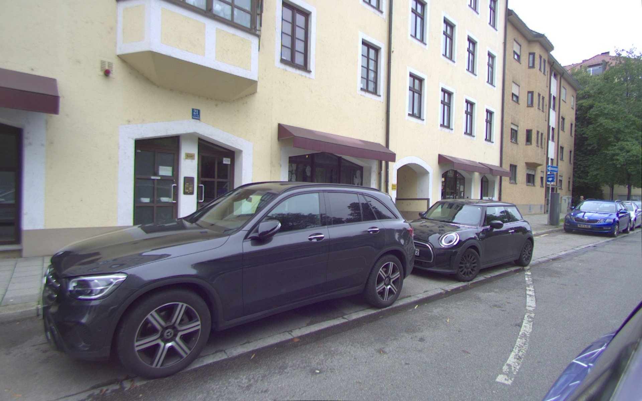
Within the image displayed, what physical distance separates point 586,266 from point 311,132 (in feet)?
24.9

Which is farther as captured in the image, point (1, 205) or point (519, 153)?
point (519, 153)

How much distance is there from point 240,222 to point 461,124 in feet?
55.2

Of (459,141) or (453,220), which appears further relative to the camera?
(459,141)

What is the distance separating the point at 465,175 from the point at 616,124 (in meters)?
23.2

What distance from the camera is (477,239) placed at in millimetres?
6090

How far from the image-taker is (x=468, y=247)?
592 centimetres

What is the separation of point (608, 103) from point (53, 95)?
4272 centimetres

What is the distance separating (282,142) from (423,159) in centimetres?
793

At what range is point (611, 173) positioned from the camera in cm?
3239

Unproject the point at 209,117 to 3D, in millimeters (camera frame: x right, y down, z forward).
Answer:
(-2713, -1925, 8375)

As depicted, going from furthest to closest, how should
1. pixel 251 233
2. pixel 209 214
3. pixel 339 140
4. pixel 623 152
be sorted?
pixel 623 152, pixel 339 140, pixel 209 214, pixel 251 233

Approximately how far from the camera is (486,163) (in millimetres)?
19025

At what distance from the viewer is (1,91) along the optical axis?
207 inches

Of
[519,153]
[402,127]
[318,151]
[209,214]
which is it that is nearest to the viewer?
[209,214]

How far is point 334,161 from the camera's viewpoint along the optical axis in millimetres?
12602

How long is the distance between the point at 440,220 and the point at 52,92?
7557 millimetres

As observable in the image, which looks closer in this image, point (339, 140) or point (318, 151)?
point (339, 140)

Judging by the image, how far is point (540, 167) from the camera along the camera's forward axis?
2694cm

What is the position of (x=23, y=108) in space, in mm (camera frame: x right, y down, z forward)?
(-4875, -1403, 5512)

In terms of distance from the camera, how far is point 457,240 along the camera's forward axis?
5.91 m

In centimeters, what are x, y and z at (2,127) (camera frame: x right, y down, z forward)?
(-580, -123, 613)

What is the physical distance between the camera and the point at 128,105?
7174 millimetres
